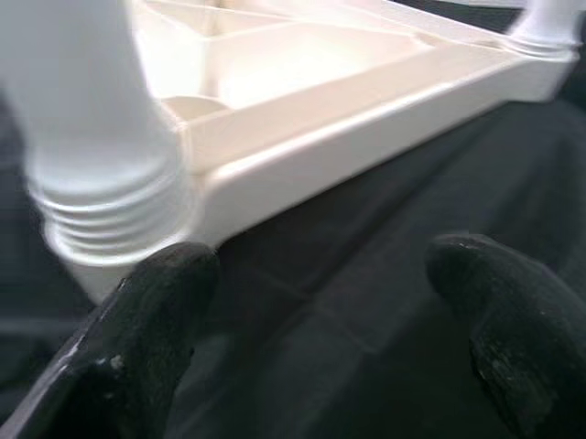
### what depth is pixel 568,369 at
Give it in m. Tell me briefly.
Pixel 568,369 has a depth from the camera of 0.058 m.

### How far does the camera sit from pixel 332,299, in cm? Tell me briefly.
Pixel 332,299 is at a depth of 16.6 cm.

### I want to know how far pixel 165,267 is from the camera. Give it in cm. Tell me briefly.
The camera is separated from pixel 165,267 by 7.7 cm.

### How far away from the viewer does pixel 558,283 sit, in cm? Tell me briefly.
Pixel 558,283 appears at a camera distance of 6.9 cm.

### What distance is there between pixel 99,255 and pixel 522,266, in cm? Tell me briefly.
The distance from pixel 99,255 to pixel 522,266 is 11.4 cm.

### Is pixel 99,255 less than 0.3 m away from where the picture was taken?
yes

